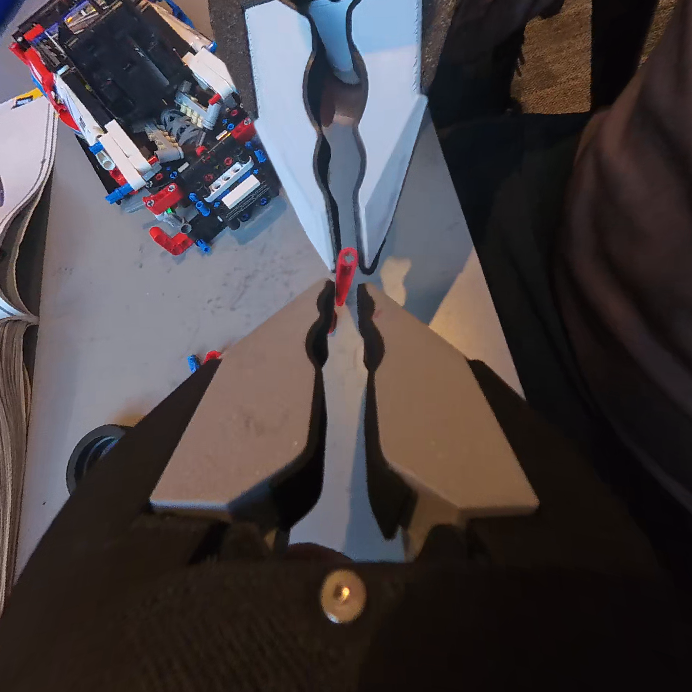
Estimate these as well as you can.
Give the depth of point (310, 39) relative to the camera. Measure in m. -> 0.135 metres.
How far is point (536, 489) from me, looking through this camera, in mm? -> 68 millimetres.
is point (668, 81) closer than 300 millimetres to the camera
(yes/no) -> Yes.
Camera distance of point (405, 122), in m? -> 0.133 metres.
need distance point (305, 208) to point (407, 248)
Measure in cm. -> 8.9 centimetres.
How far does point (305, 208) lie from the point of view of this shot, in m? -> 0.146 metres.
